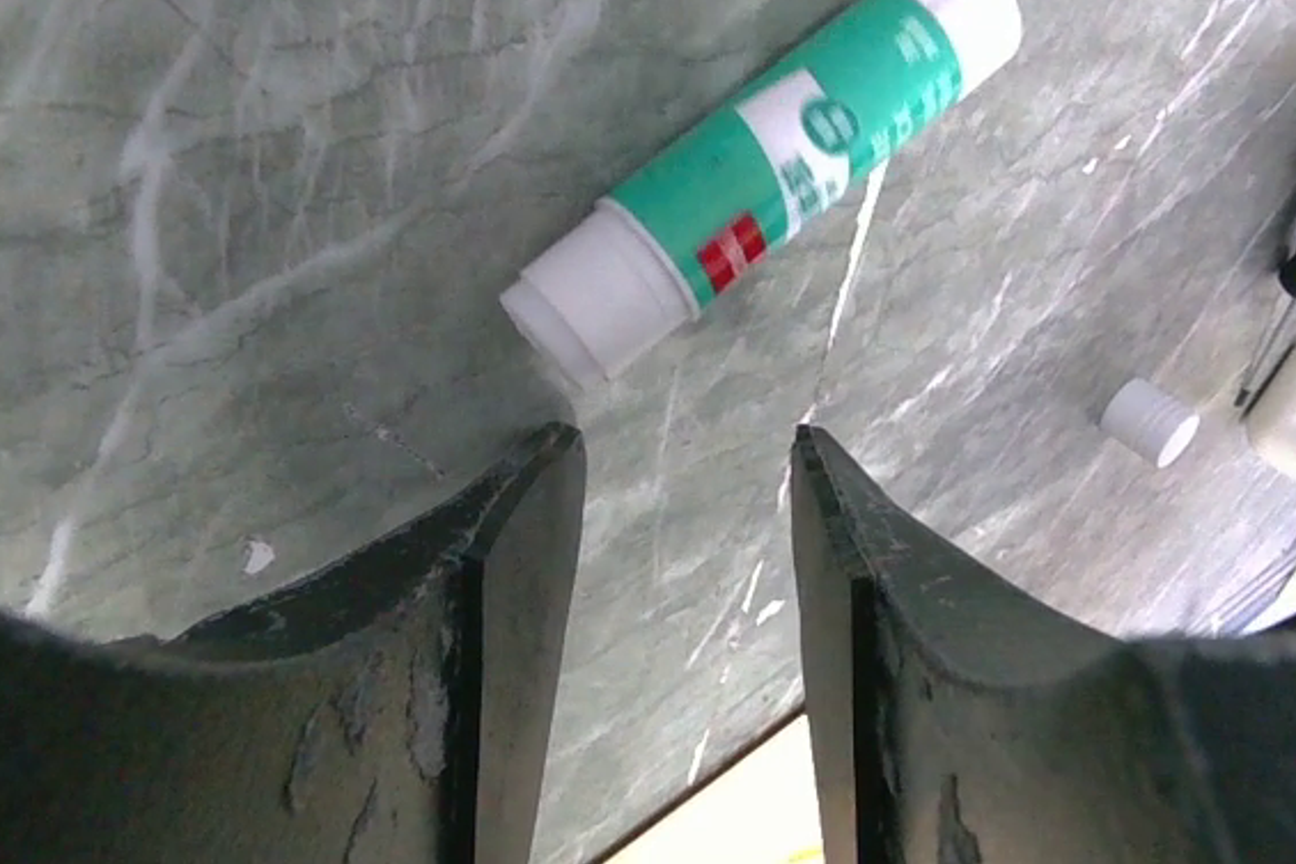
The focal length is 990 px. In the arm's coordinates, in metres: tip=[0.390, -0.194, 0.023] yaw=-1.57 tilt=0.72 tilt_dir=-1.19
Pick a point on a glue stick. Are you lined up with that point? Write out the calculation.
Glue stick: pixel (774, 182)
Where the gripper would land if it went straight down: (634, 397)
Gap right in the image ≈ 0.013 m
Gap up in the image ≈ 0.041 m
Image right, in the arm's axes = (cos(yaw), sin(yaw)) = (cos(-1.57), sin(-1.57)) = (0.001, -1.000)
Image up, in the arm's axes = (-sin(yaw), cos(yaw)) = (1.000, 0.001)
Move = gap right × image right + gap up × image up = 0.013 × (0.001, -1.000) + 0.041 × (1.000, 0.001) = (0.041, -0.013) m
Target = tip + move = (0.390, -0.194) + (0.041, -0.013) = (0.431, -0.207) m
Distance to move = √(0.041² + (-0.013)²) = 0.043 m
Lined up (within 0.02 m)? 0.043 ≥ 0.02, so no
